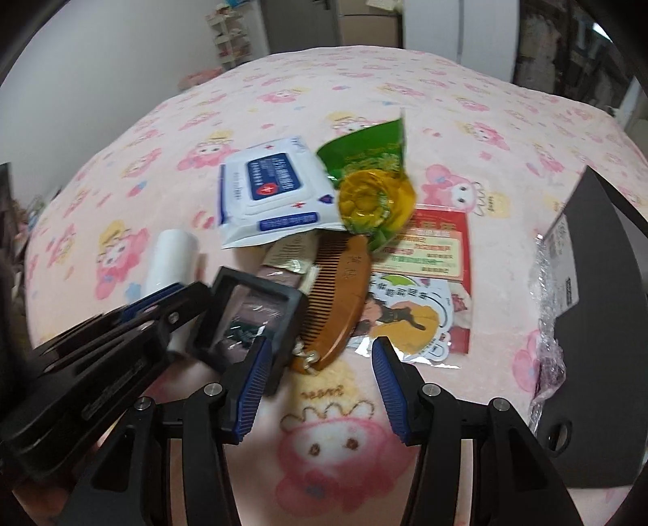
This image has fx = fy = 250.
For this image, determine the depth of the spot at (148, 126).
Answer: Roughly 46.1 cm from the viewpoint.
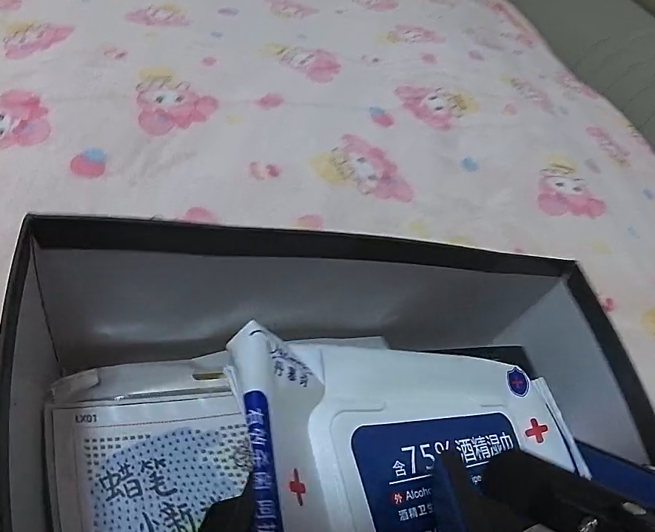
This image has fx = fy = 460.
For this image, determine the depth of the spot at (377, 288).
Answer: Roughly 22.3 cm from the viewpoint.
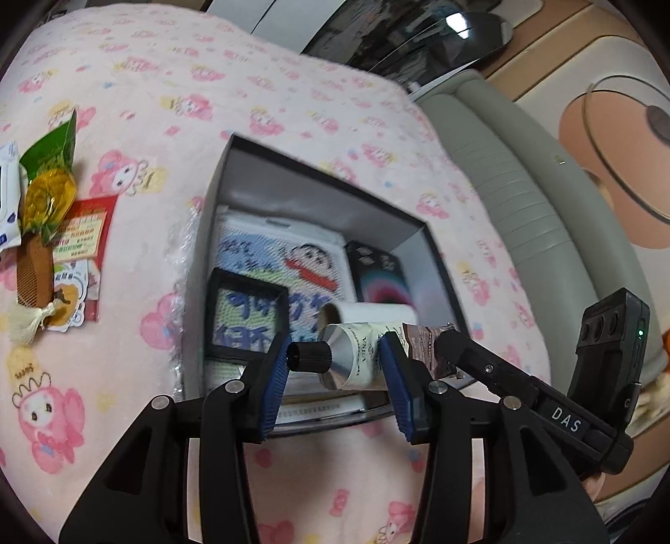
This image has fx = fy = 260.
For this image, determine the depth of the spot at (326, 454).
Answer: Roughly 20.7 cm from the viewpoint.
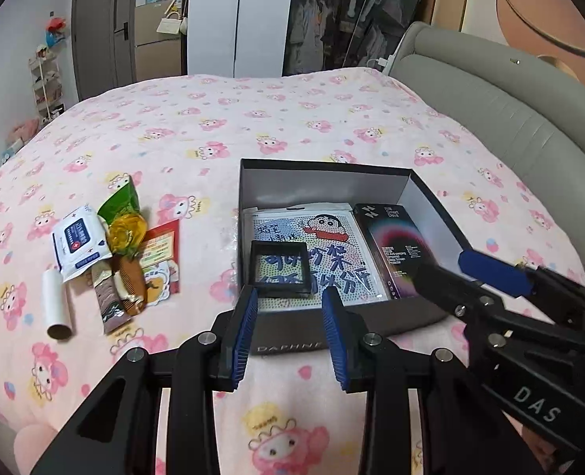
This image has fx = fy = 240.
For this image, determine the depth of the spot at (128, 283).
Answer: Roughly 27.8 cm from the viewpoint.
